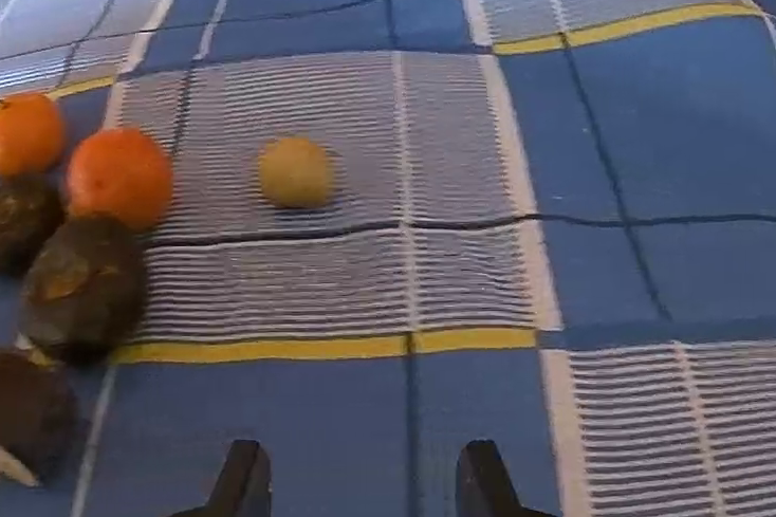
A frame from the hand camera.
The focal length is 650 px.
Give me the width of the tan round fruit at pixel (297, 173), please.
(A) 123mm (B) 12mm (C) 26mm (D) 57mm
(C)
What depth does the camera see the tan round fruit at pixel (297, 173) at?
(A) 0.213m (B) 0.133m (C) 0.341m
(A)
